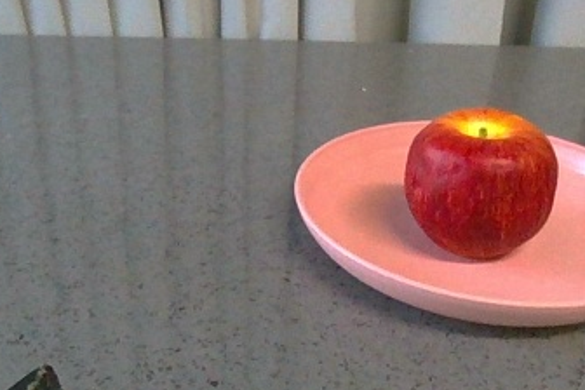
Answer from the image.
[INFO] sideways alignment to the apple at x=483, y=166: right: 0.081 meters
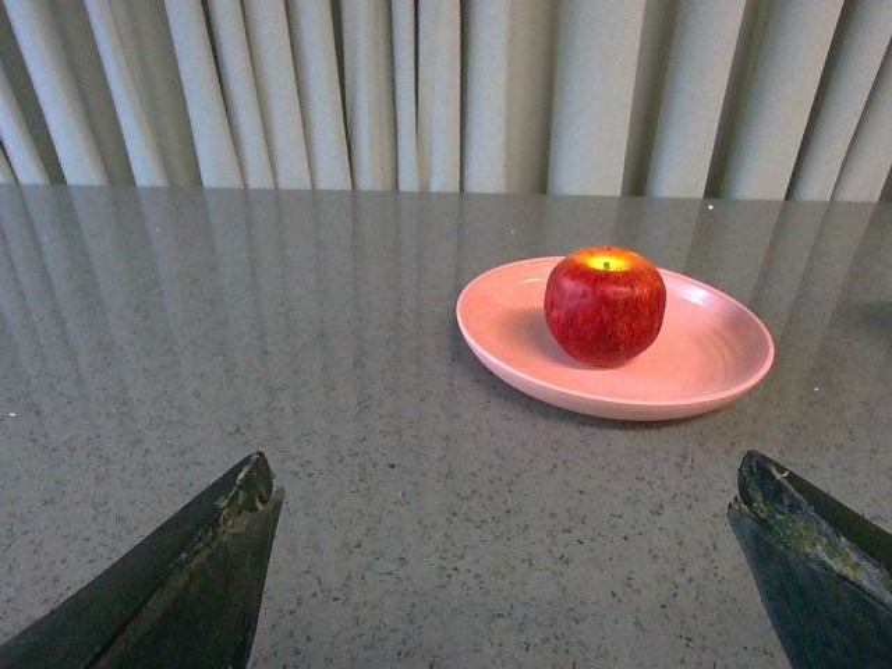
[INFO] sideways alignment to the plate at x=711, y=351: right: 0.163 meters
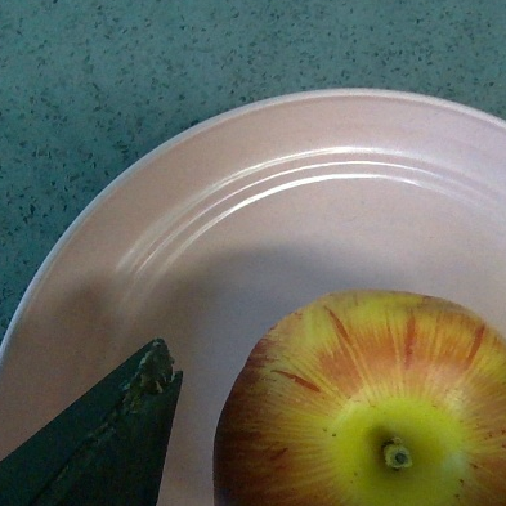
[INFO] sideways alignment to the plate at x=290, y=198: left: 0.023 meters
